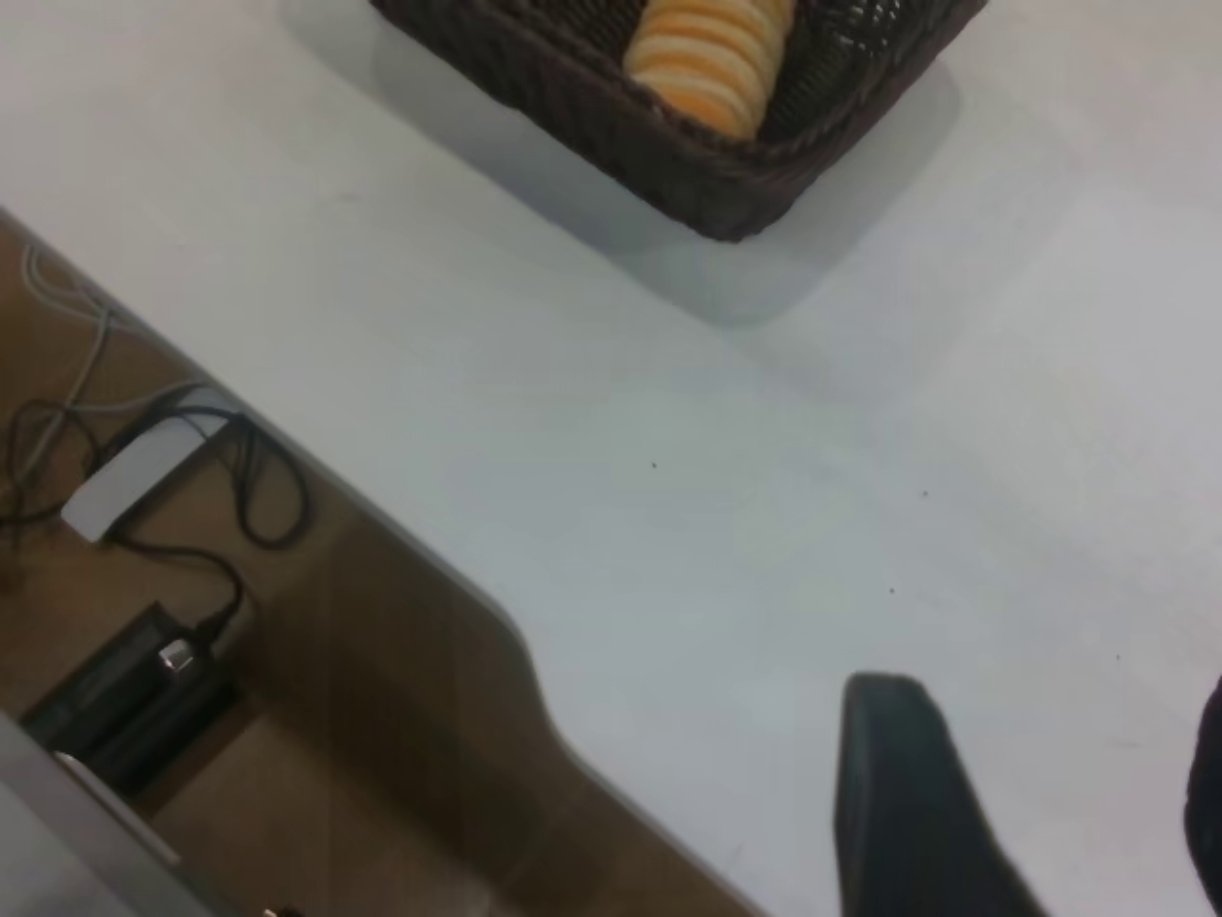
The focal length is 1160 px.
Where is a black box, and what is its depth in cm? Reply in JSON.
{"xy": [136, 698], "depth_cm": 116.4}
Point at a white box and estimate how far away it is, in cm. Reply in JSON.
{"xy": [136, 478], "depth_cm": 133.5}
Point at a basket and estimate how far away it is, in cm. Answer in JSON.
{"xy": [571, 86], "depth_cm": 44.3}
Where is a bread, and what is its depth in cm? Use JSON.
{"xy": [711, 58], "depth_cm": 48.0}
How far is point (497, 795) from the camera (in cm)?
120.1
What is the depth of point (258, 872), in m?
1.164
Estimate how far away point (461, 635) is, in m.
1.273
